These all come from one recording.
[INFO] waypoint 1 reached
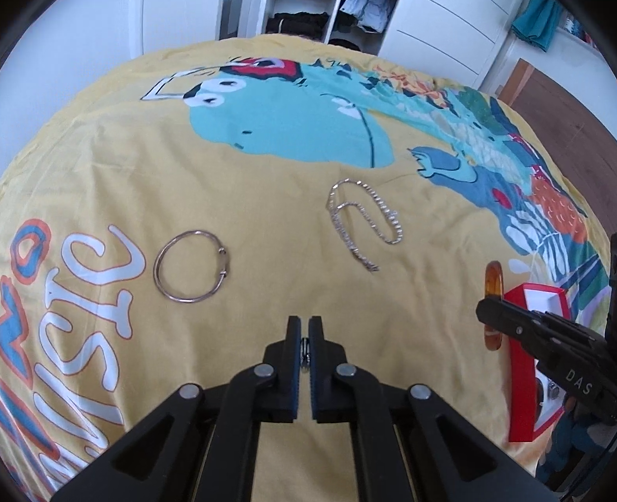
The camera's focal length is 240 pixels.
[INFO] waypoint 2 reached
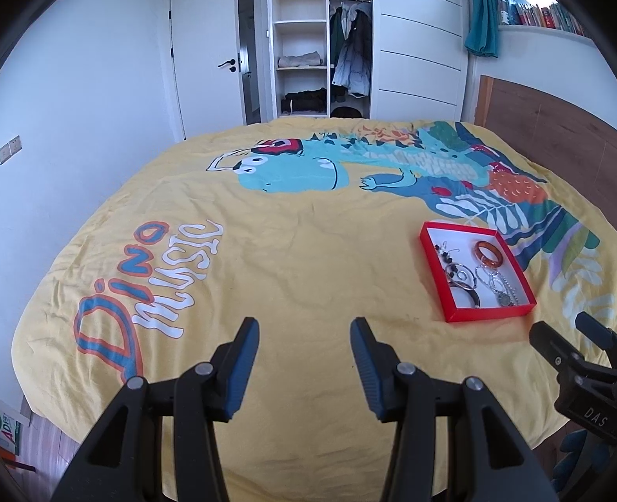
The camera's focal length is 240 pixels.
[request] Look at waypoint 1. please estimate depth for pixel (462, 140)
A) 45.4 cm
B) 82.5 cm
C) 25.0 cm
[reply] A) 45.4 cm
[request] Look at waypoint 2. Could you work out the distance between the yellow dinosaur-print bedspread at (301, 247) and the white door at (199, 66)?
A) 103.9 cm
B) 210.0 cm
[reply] B) 210.0 cm
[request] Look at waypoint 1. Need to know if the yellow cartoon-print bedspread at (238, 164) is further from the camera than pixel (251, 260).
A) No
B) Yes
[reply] B) Yes
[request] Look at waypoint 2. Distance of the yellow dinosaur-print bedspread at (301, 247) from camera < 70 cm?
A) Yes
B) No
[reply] A) Yes
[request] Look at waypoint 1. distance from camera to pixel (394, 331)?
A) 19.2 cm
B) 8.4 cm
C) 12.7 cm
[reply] A) 19.2 cm
